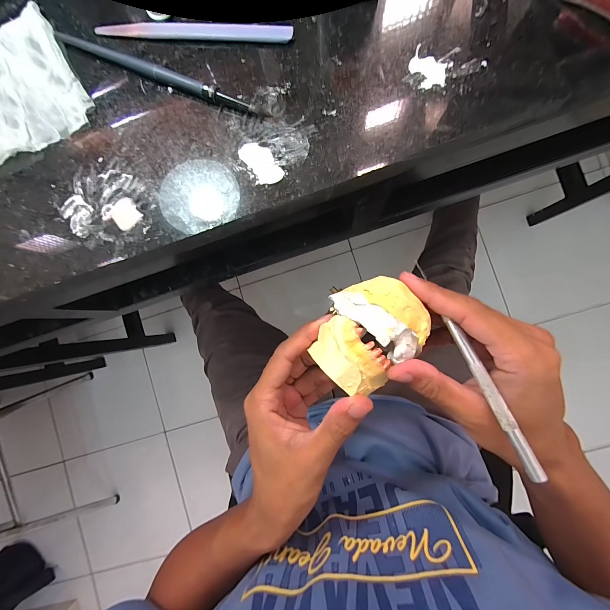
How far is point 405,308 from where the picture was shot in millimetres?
172

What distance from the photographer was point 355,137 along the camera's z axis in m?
0.177

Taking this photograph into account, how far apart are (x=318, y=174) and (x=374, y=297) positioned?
0.086 meters

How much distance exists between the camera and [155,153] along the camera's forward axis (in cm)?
18.9

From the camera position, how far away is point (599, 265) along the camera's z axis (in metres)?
0.912

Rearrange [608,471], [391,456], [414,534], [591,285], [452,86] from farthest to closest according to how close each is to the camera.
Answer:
[608,471] → [591,285] → [391,456] → [414,534] → [452,86]

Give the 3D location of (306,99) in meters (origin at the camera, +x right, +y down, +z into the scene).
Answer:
(0.001, -0.133, 0.181)

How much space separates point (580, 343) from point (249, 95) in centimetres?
138.2

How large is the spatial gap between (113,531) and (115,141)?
1.369 metres

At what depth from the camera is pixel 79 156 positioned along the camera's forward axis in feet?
0.640

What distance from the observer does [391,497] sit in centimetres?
25.3

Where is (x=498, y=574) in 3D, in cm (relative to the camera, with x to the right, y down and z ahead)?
(13.2, 18.4, 19.1)

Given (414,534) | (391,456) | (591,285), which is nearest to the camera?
(414,534)

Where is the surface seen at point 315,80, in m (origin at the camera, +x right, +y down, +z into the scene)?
(0.007, -0.145, 0.181)

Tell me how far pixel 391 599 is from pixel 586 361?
51.20 inches

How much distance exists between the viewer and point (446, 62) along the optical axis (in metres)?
0.173

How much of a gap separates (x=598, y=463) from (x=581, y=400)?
267 millimetres

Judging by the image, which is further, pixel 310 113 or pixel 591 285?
pixel 591 285

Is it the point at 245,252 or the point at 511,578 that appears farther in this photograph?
the point at 245,252

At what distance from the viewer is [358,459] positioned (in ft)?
0.988

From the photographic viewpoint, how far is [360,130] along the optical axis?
177 mm

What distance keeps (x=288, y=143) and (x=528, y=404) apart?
21.4 cm

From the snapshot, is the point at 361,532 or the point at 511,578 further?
the point at 361,532
